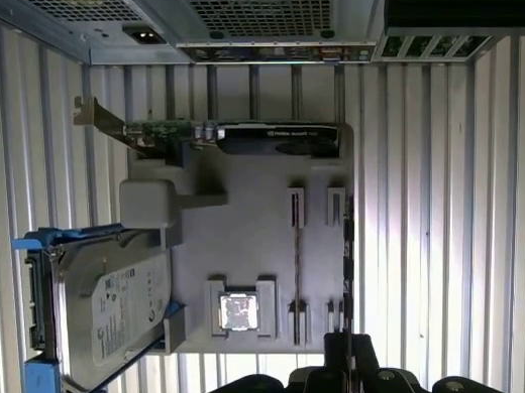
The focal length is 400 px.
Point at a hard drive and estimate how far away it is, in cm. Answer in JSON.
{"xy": [100, 286], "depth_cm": 26.4}
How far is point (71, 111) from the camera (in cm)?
37.0
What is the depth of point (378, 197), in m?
0.371
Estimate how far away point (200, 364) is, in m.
0.389
